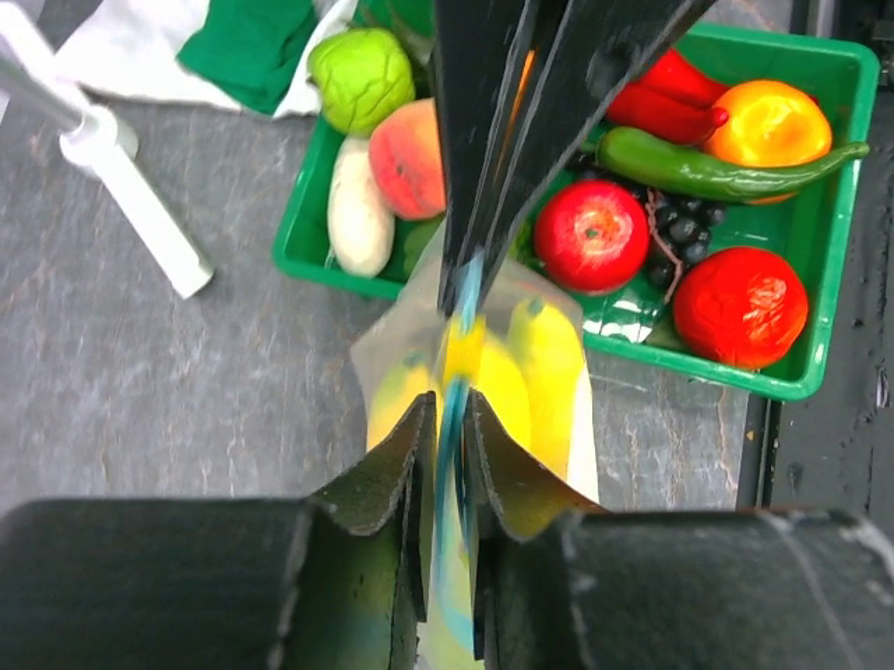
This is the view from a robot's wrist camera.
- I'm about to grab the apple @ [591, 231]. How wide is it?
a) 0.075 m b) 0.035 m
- a
